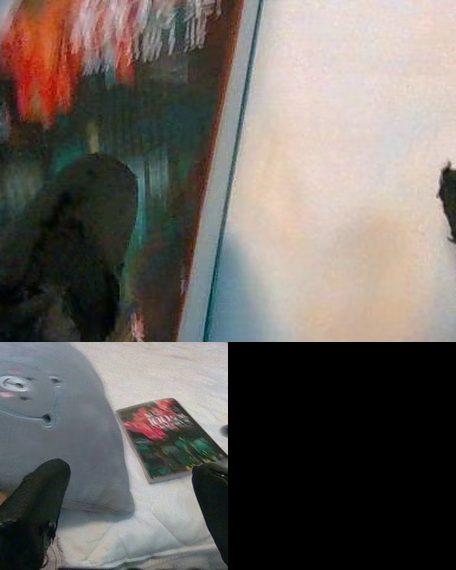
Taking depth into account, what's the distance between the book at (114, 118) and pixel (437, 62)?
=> roughly 117 mm
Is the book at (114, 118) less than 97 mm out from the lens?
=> no
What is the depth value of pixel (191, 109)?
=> roughly 168 mm
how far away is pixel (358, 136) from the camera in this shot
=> roughly 148 mm
